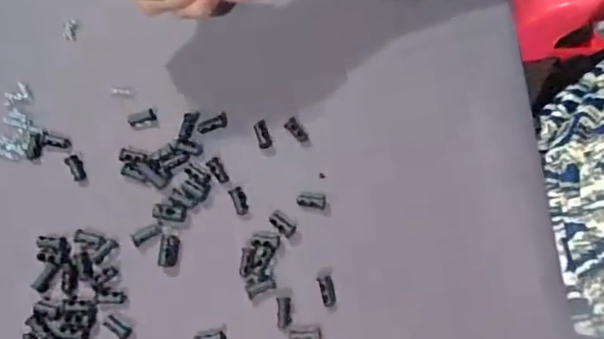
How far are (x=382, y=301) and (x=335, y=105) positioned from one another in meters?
0.123

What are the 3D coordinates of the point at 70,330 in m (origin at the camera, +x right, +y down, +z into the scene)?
(-0.128, 0.089, 0.297)

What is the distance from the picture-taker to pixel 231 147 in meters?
0.333

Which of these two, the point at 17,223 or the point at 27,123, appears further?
the point at 17,223

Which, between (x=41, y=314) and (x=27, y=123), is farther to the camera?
(x=27, y=123)

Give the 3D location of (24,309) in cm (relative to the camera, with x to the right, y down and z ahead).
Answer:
(-34.6, 17.4, 66.8)

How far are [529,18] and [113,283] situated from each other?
348mm

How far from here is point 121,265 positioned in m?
0.311

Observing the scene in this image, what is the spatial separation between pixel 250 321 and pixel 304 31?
0.199 meters

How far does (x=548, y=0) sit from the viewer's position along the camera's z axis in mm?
398

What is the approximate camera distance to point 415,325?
298mm

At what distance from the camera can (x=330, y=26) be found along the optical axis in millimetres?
373

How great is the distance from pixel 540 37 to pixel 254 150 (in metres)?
0.256

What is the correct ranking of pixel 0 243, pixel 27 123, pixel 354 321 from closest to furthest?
pixel 354 321 → pixel 27 123 → pixel 0 243

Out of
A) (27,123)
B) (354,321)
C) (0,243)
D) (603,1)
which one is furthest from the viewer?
(0,243)

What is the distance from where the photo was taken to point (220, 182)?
324 mm

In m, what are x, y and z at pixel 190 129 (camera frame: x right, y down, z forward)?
(-0.070, -0.025, 0.335)

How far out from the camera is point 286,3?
36.5cm

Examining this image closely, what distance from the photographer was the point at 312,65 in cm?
37.3

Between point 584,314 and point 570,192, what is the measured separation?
6.8 centimetres

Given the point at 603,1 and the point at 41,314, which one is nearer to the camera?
the point at 41,314

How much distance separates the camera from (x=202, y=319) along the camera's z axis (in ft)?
0.983

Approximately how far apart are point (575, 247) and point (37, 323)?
30.3 centimetres
